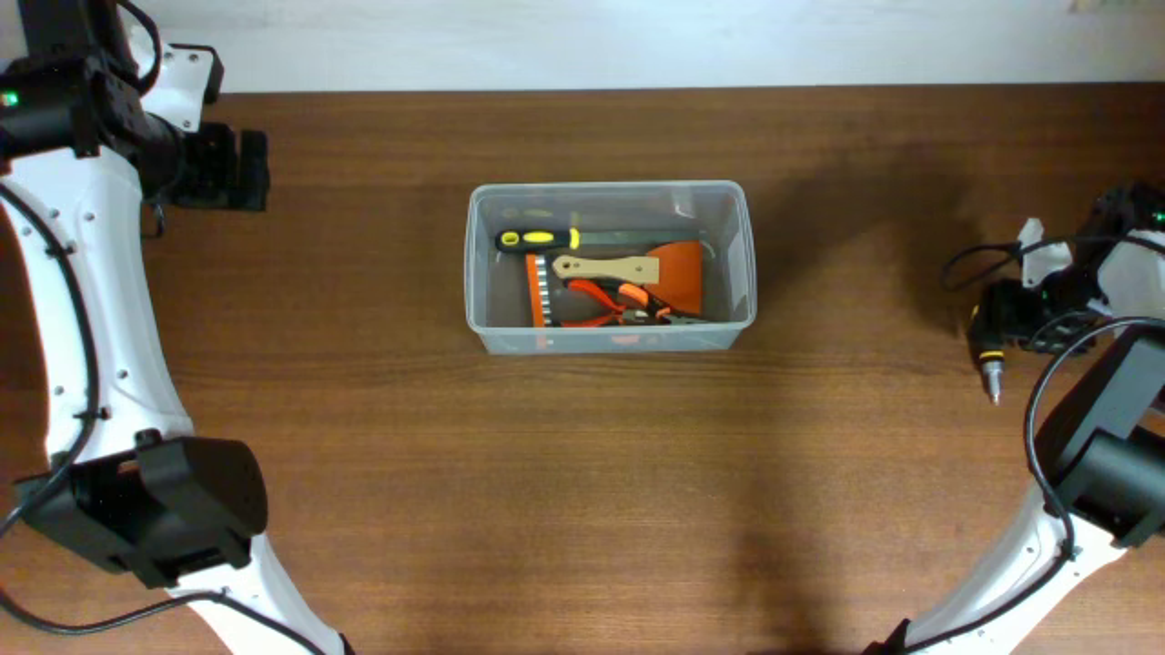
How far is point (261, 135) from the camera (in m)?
0.687
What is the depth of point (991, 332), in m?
0.885
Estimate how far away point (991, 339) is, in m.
0.883
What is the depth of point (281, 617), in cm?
59.3
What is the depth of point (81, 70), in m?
0.482
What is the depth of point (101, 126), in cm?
48.3
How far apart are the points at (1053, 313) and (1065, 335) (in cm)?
5.8
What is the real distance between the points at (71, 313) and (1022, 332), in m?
0.839
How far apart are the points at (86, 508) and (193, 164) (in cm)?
28.5
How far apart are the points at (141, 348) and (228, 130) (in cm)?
25.3
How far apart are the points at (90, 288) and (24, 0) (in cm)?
21.6
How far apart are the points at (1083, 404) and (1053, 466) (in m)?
0.047
